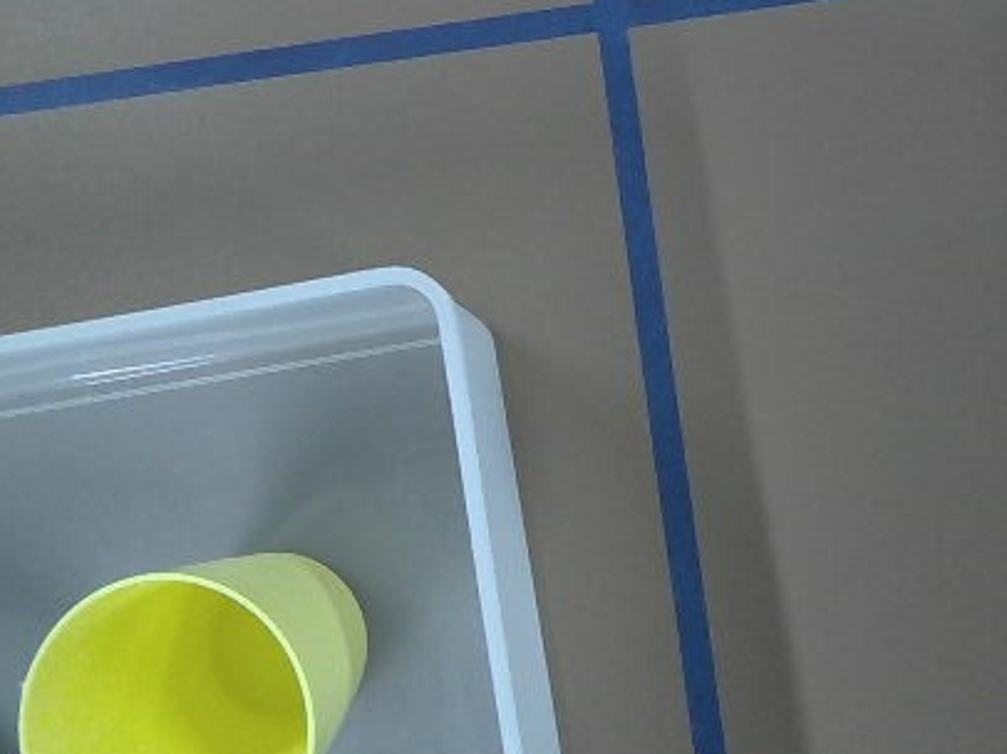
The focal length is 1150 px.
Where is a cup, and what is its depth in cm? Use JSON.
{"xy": [189, 695], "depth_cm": 35.0}
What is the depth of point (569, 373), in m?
0.37
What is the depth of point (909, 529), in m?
0.36
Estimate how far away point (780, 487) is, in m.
0.37
